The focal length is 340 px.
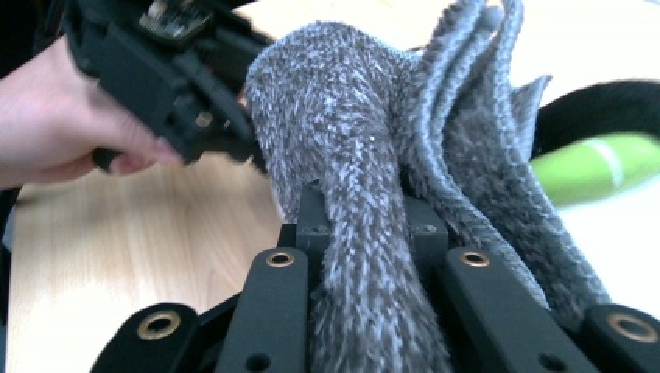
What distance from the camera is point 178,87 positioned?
13.4cm

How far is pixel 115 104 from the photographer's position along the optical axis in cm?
15.1

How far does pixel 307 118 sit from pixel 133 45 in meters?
0.083

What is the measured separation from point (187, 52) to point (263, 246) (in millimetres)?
124

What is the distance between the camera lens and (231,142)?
144 mm

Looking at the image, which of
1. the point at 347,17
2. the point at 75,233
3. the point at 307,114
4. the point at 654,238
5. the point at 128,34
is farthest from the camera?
the point at 347,17

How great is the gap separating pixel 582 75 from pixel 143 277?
36.9cm

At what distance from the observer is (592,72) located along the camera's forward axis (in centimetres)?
28.0

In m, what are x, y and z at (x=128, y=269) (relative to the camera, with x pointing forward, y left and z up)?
(0.223, 0.133, -0.055)

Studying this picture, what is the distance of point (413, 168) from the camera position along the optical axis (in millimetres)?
103

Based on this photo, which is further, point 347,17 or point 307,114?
point 347,17

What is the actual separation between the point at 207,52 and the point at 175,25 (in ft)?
0.083

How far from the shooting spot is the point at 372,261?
0.071 metres

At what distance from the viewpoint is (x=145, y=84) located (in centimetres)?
13.5

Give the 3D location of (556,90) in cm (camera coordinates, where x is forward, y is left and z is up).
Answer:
(27.2, -18.5, 7.9)

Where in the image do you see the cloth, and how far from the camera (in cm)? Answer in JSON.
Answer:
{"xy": [366, 233], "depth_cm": 7.6}

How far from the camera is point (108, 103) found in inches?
6.06

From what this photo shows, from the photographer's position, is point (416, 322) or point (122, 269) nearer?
point (416, 322)
